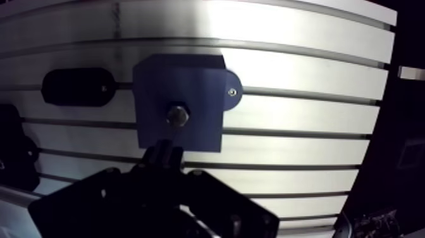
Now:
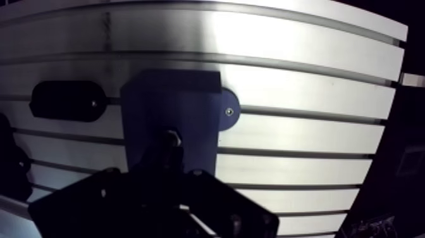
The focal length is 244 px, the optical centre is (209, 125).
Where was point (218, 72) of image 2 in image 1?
[221, 55]
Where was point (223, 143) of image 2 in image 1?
[227, 123]
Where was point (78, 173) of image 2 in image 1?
[88, 160]
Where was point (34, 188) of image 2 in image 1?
[42, 178]
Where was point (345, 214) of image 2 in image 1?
[346, 196]
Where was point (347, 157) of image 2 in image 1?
[345, 137]
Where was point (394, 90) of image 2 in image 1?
[387, 72]
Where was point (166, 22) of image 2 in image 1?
[172, 11]
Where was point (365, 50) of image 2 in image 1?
[357, 34]
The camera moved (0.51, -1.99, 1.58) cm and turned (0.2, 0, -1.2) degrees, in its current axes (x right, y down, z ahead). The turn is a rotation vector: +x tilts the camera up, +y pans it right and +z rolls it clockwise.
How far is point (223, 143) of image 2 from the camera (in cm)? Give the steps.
In image 1: (227, 123)
Lens distortion: small
Corrected for the turn = (227, 123) rotated by (-0.2, 0, 1.2) degrees = (227, 124)
Parallax in y = 124 - 143 = -19 px
Pixels from centre = 124 - 125 = -1 px
Depth = (focal length * move down - pixels from centre * move ahead) / parallax = (244 * (-1.99) - (-1) * 1.58) / (-19) = (-485.56 - (-1.58)) / (-19) = -483.98 / (-19) = 25.5 cm
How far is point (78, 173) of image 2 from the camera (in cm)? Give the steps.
In image 1: (88, 160)
Lens distortion: too large to triangulate
Depth by eye ≈ 29.1 cm
